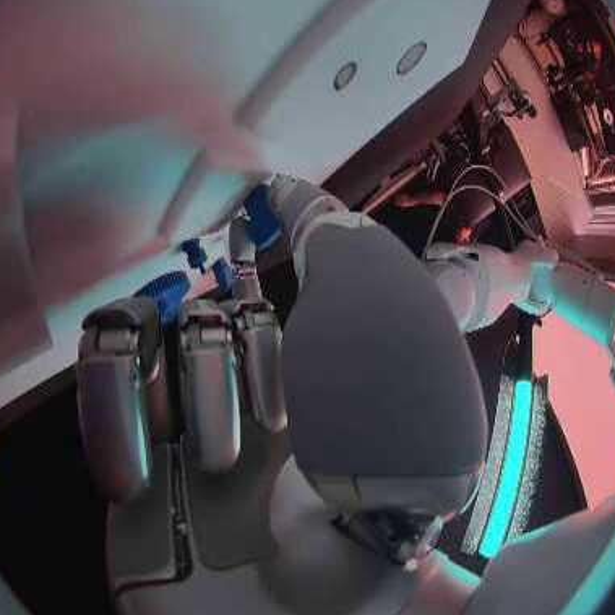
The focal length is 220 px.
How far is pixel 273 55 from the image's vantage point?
0.054 metres

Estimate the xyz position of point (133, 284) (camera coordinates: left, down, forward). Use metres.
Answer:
(0.121, -0.010, 0.122)

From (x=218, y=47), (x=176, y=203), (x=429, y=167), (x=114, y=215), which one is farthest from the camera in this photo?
(x=429, y=167)

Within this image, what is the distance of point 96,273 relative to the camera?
7.9cm

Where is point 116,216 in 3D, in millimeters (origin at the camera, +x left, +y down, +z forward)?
(77, -27, 63)

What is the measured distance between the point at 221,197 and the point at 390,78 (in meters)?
0.115

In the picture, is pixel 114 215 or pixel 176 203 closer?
pixel 114 215

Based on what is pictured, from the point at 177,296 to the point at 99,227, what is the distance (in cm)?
11.1

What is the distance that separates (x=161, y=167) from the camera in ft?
0.209

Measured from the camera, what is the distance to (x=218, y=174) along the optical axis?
3.36 inches

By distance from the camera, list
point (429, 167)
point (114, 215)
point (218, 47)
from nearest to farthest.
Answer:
point (218, 47), point (114, 215), point (429, 167)

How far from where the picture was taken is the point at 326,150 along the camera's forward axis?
14.3 centimetres

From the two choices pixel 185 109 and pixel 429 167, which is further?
pixel 429 167

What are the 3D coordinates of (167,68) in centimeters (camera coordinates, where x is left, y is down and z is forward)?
(3.6, -4.9, 3.5)

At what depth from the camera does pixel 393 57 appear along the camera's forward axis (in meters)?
0.078

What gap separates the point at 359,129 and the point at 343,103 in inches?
2.20

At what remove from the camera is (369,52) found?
0.222 feet

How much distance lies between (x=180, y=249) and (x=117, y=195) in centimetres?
8.2

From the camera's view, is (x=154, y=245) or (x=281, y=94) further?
(x=154, y=245)

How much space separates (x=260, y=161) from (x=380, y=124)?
0.124 m

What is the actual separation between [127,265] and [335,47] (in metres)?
0.135

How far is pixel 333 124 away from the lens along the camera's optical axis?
0.112m

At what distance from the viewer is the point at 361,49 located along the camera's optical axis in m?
0.064
